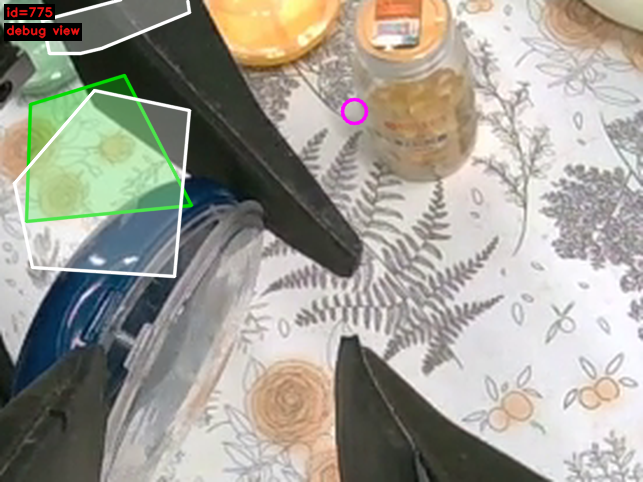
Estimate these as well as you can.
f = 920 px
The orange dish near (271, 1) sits 0.489 metres from the camera.
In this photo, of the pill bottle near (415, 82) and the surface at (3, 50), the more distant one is the pill bottle near (415, 82).
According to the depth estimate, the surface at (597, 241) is 0.416 metres from the camera.
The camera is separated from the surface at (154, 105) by 0.177 metres.
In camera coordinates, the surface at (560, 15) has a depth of 0.464 metres.
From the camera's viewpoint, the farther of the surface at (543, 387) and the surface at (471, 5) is the surface at (471, 5).
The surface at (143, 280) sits 0.154 metres from the camera.
